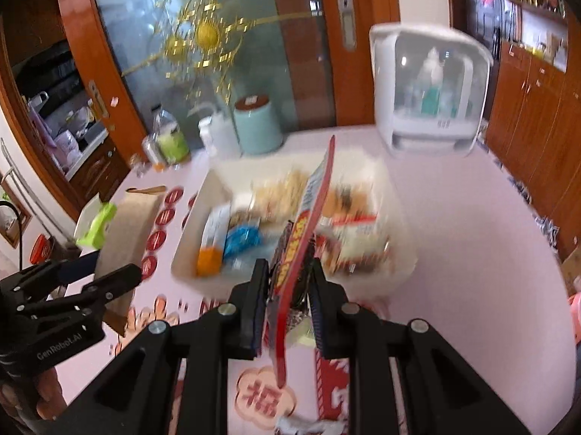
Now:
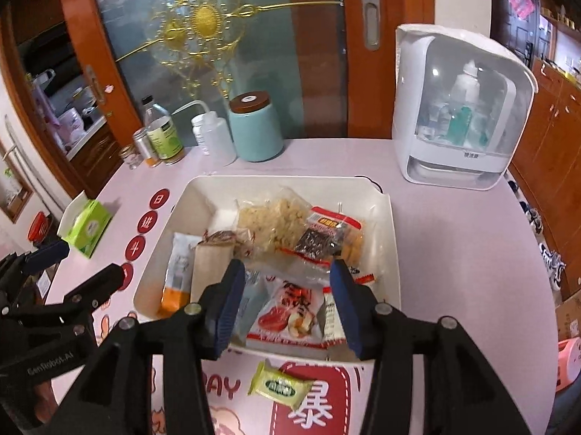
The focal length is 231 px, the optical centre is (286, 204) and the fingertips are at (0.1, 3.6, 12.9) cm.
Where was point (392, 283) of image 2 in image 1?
[398, 227]
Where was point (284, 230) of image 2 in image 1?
[298, 198]
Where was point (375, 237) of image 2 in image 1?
[376, 193]
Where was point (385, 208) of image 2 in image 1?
[380, 168]
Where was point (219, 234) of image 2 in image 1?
[238, 213]
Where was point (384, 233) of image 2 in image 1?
[383, 188]
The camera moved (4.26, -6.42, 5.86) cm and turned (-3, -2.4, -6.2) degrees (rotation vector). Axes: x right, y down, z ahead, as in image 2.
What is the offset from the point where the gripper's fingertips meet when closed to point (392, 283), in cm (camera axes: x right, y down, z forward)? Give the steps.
Match in image 1: (398, 227)
Lens distortion: too large to triangulate
Estimated depth ≈ 22.7 cm
Right of the camera ≈ 11.8 cm
Down from the camera ≈ 8.7 cm
Offset = (right, down, depth) - fingertips = (11.8, 8.7, 22.7) - (0.1, 3.6, 12.9) = (11.7, 5.1, 9.8) cm
Between the fingers? no
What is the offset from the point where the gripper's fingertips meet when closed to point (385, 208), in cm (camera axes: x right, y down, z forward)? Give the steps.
Match in image 1: (380, 168)
Lens distortion: too large to triangulate
Estimated depth ≈ 29.4 cm
Right of the camera ≈ 13.4 cm
Down from the camera ≈ 0.5 cm
Offset = (right, down, depth) - fingertips = (13.4, 0.5, 29.4) - (0.1, 3.6, 12.9) = (13.3, -3.1, 16.5) cm
Between the fingers? no
